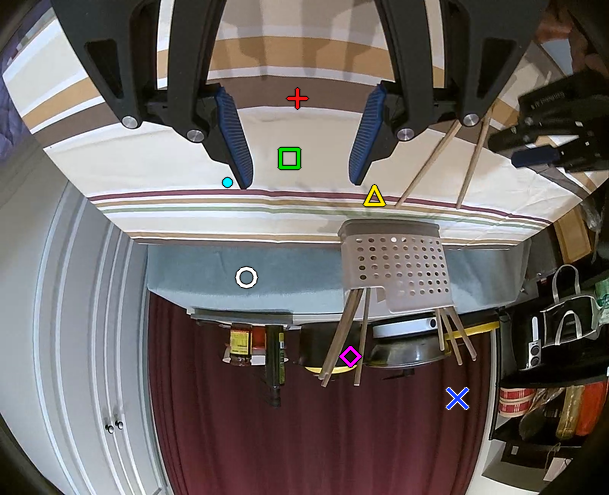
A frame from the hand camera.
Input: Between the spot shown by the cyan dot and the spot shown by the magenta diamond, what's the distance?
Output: 0.624 m
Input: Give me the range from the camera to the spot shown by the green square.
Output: 0.228 m
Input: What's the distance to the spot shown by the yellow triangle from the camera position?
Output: 0.292 m
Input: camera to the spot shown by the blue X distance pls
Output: 0.842 m
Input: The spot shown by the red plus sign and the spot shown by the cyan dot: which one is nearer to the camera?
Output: The spot shown by the red plus sign
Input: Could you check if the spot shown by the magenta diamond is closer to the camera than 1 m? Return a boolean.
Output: True
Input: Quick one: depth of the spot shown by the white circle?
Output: 0.537 m
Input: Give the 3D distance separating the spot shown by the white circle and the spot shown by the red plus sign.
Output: 0.445 m
